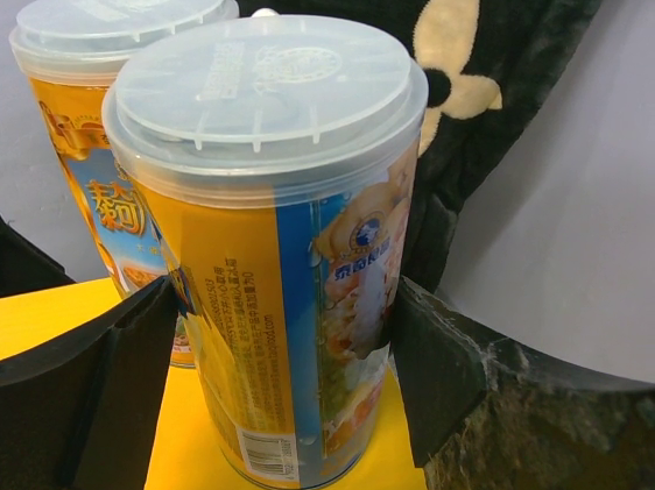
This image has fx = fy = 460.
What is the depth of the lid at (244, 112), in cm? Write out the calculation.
Physical span: about 6.1 cm
Edges: (104, 119), (424, 104)
Span in pixels = sqrt((424 - 104)^2 + (119 - 104)^2) = 320 px
Distance from the camera = focal length * physical span / span in pixels = 460 * 6.1 / 320 = 8.8 cm
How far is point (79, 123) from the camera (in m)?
0.13
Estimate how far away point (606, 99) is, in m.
0.37
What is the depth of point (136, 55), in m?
0.10
